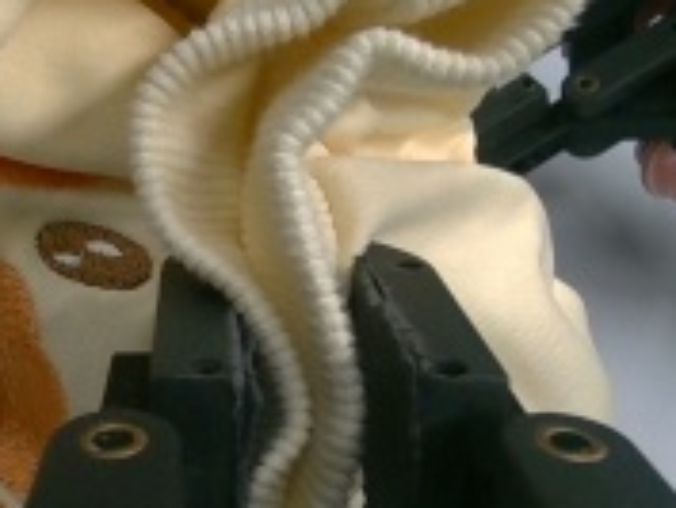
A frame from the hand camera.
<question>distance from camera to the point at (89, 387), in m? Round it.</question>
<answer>0.11</answer>
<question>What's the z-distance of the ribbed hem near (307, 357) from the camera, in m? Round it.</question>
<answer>0.09</answer>
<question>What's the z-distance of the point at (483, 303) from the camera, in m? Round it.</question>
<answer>0.11</answer>
